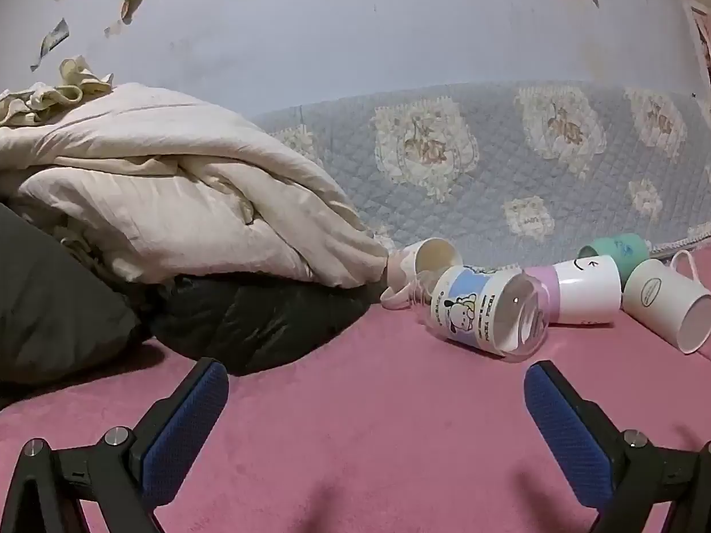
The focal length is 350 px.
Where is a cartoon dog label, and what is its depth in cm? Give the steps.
Position in the image: (462, 310)
Edges: (459, 297), (466, 331)
Apparent span = √((466 - 459)² + (331 - 297)²) = 35 px
Real span ≈ 3.2 cm
Distance = focal length × real span / apparent span = 350 × 3.2 / 35 = 32.0 cm
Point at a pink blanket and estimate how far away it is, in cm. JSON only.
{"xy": [382, 477], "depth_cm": 17.7}
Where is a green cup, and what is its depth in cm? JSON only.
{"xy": [627, 250], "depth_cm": 38.6}
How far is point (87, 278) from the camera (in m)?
0.281
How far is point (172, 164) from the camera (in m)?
0.344
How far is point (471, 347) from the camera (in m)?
0.329
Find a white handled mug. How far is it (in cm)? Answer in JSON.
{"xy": [668, 302], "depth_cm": 27.4}
